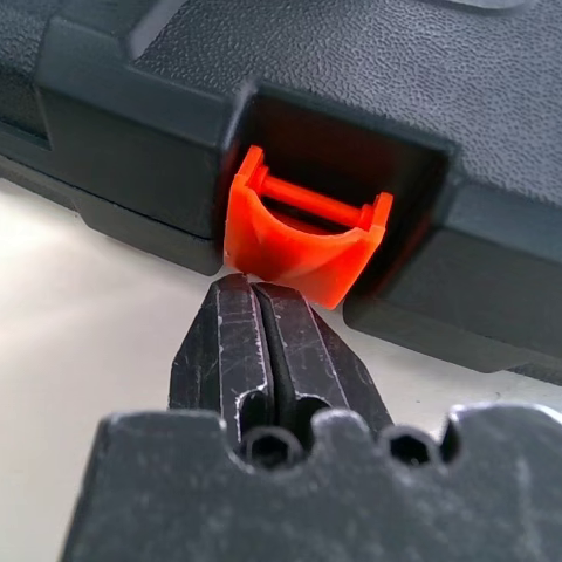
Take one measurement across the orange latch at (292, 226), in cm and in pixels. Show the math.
Real size ≈ 2.5 cm
Edge pixels: (227, 203), (373, 256)
Apparent size = √((373 − 227)² + (256 − 203)²) = 155 px
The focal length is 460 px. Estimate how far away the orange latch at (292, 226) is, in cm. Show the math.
Distance from the camera = focal length × real size / apparent size = 460 × 2.5 / 155 = 7.4 cm
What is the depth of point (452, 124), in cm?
6.8
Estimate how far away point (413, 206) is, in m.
0.075
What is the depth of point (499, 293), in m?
0.074
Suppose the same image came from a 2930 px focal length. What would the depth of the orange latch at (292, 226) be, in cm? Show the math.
Distance from the camera = focal length × real size / apparent size = 2930 × 2.5 / 155 = 47.3 cm
